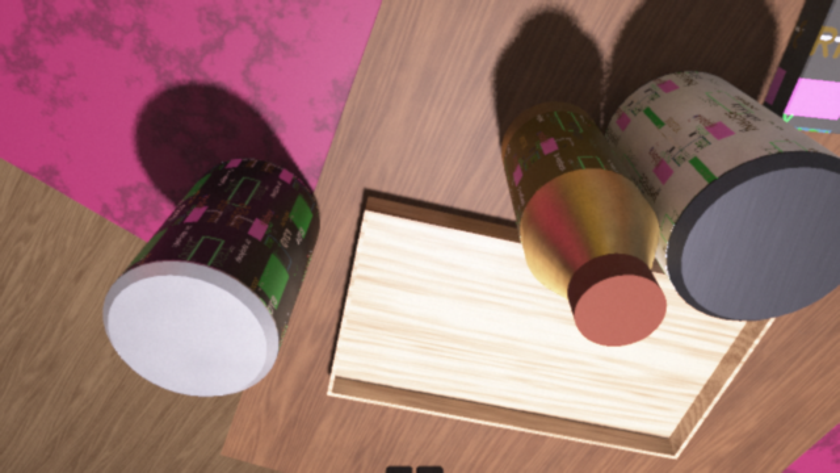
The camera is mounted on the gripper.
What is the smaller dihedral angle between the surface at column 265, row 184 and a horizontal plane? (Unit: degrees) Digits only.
90

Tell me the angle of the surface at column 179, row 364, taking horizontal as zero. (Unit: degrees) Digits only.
0

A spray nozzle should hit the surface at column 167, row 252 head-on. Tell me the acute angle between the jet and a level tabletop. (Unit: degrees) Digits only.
0

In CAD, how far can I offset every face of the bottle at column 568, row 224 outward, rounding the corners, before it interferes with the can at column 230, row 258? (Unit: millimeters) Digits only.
107

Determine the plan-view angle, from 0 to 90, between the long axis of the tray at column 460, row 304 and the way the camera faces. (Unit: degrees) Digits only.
80

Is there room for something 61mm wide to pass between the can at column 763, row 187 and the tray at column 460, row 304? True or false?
false

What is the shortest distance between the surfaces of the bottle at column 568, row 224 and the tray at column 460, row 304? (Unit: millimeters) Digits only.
25

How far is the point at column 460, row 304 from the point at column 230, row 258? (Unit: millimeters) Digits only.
166

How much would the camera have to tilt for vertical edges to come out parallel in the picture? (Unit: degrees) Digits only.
59

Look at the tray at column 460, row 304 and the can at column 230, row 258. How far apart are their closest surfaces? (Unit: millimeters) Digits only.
24

